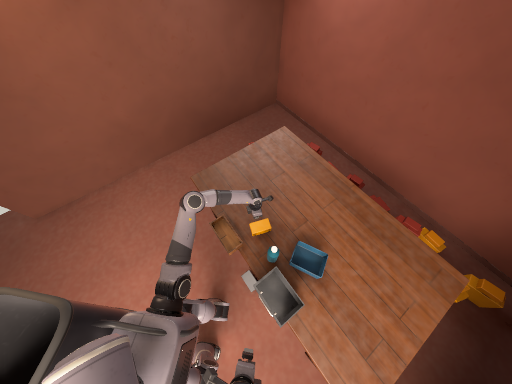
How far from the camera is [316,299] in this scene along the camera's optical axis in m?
0.941

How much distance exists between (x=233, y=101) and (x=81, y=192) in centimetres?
213.5

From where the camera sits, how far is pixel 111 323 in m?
0.501

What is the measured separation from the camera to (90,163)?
196.9cm

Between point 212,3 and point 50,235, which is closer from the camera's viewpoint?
point 212,3

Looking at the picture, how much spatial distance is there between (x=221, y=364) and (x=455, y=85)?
8.653 feet

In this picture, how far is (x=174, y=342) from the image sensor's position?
497 millimetres

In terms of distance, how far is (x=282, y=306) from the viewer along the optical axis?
3.032 feet

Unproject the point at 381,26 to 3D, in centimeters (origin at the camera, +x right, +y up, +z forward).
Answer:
(98.0, 129.3, 144.6)

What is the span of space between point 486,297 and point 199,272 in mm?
2358

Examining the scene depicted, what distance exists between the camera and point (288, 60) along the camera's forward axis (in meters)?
2.357

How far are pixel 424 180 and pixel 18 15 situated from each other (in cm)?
327.7

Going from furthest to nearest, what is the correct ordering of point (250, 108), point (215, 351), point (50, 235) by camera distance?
point (250, 108), point (50, 235), point (215, 351)

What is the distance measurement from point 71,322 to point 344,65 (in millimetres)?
2453

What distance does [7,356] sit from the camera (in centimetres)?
47.1

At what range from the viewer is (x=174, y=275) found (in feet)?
1.988

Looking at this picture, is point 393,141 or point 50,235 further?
point 50,235

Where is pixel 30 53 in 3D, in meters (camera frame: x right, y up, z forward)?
(-1.523, 0.936, 1.250)

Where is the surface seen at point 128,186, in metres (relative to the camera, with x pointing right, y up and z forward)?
(-1.539, 0.066, 2.233)

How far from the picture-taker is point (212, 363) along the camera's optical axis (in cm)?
108.1

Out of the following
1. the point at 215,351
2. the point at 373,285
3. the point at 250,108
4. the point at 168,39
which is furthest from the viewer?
the point at 250,108

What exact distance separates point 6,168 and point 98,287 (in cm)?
129.0

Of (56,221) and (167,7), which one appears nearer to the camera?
(167,7)
